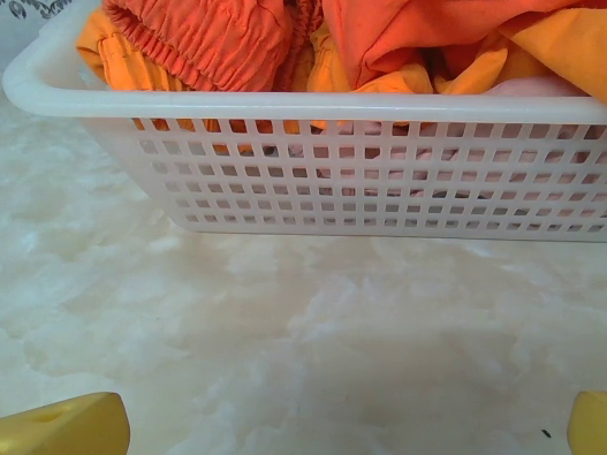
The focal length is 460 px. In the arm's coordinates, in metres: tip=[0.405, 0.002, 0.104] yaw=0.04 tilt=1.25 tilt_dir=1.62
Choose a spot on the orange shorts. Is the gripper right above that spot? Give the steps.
Orange shorts: at (439, 21)
Spot straight below the gripper: below the image
Gap right in the image: about 0.038 m
Gap up in the image: about 0.148 m
Image right, in the arm's axes = (cos(yaw), sin(yaw)) = (cos(0.04), sin(0.04)) = (0.999, 0.040)
Image up, in the arm's axes = (-sin(yaw), cos(yaw)) = (-0.040, 0.999)
Move = gap right * image right + gap up * image up = 0.038 * (0.999, 0.040) + 0.148 * (-0.040, 0.999) = (0.032, 0.149) m
New position = tip + move = (0.405, 0.002) + (0.032, 0.149) = (0.437, 0.151) m
Length of the move = sqrt(0.032^2 + 0.149^2) = 0.152 m
Lined up (within 0.02 m)? 0.152 >= 0.02, so no
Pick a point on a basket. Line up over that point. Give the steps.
Basket: at (381, 176)
Spot straight below the gripper: below the image
Gap right in the image: about 0.015 m
Gap up in the image: about 0.123 m
Image right, in the arm's axes = (cos(yaw), sin(yaw)) = (cos(0.04), sin(0.04)) = (0.999, 0.040)
Image up, in the arm's axes = (-sin(yaw), cos(yaw)) = (-0.040, 0.999)
Move = gap right * image right + gap up * image up = 0.015 * (0.999, 0.040) + 0.123 * (-0.040, 0.999) = (0.010, 0.123) m
New position = tip + move = (0.405, 0.002) + (0.010, 0.123) = (0.415, 0.125) m
Length of the move = sqrt(0.010^2 + 0.123^2) = 0.123 m
Lined up before moving (within 0.02 m)? 0.123 >= 0.02, so no
